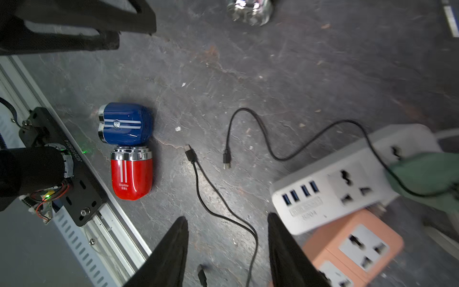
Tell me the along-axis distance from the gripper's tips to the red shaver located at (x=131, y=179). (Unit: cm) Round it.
10 centimeters from the fingertips.
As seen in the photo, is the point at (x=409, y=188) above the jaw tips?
Yes.
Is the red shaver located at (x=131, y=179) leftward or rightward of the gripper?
Left, no doubt.
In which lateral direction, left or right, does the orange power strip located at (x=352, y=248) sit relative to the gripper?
The orange power strip located at (x=352, y=248)? right.
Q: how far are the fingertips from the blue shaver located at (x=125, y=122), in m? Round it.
My estimate: 0.19 meters.
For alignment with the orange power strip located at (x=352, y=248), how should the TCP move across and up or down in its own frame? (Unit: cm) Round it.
Go 13 centimeters right and 8 centimeters down.
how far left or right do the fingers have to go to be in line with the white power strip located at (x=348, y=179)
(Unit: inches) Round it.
It comes to 5 inches right.
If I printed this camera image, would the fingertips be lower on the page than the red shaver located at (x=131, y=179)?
Yes.
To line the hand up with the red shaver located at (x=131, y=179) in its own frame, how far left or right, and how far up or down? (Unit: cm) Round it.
You'd move 13 centimeters left and 5 centimeters down.
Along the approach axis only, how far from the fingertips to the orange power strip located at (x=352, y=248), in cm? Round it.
4 centimeters from the fingertips.
